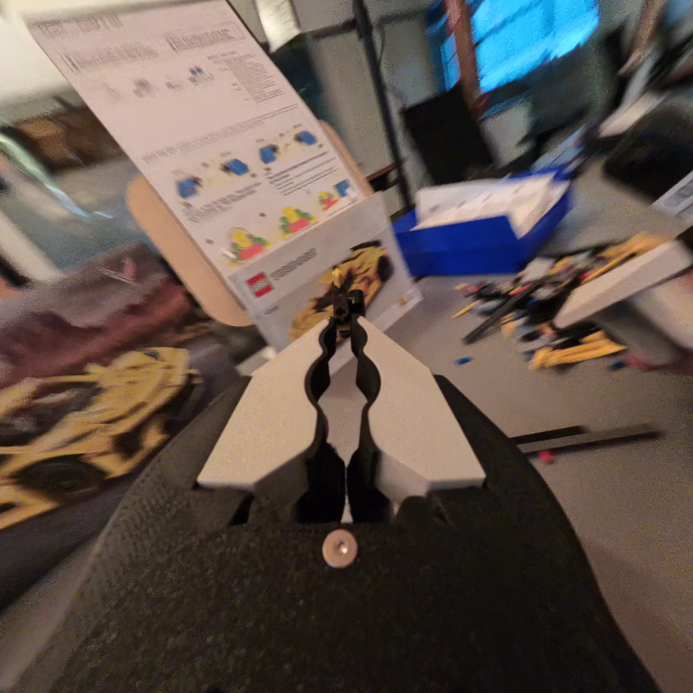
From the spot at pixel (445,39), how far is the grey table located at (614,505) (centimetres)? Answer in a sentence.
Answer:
The spot at pixel (445,39) and the grey table located at (614,505) sit about 663 cm from each other.
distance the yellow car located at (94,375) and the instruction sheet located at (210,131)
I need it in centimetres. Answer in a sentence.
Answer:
The actual distance between the yellow car located at (94,375) and the instruction sheet located at (210,131) is close to 37 cm.
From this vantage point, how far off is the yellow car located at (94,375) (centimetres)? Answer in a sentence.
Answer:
The estimated depth of the yellow car located at (94,375) from the camera is 33 cm.
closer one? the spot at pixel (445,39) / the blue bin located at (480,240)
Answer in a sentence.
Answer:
Of the spot at pixel (445,39) and the blue bin located at (480,240), the shallower in depth is the blue bin located at (480,240).
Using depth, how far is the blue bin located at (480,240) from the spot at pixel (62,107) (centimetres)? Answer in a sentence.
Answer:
The blue bin located at (480,240) and the spot at pixel (62,107) are 426 cm apart.
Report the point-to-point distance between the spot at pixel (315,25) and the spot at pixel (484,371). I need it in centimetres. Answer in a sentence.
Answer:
Going straight from the spot at pixel (315,25) to the spot at pixel (484,371) covers 519 cm.
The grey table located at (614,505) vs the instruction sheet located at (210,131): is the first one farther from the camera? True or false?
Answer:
False.
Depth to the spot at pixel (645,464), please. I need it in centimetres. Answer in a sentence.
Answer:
The spot at pixel (645,464) is at a depth of 20 cm.
